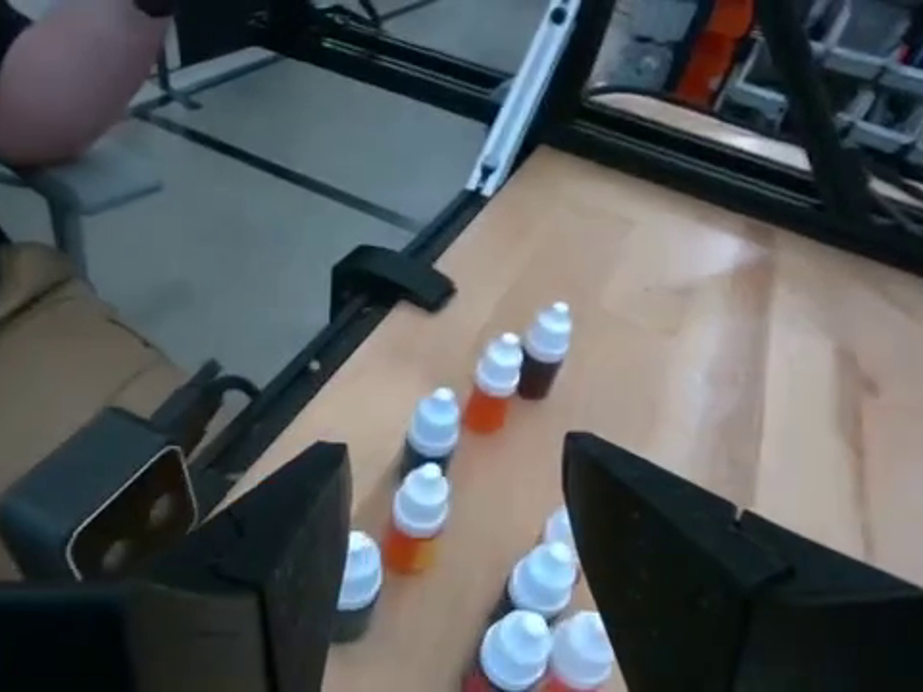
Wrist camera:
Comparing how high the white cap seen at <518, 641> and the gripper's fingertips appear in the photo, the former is lower.
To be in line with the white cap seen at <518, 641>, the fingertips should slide 0.02 metres right.
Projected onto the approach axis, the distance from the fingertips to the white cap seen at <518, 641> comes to 0.03 metres.
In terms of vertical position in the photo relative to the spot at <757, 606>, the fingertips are further up.
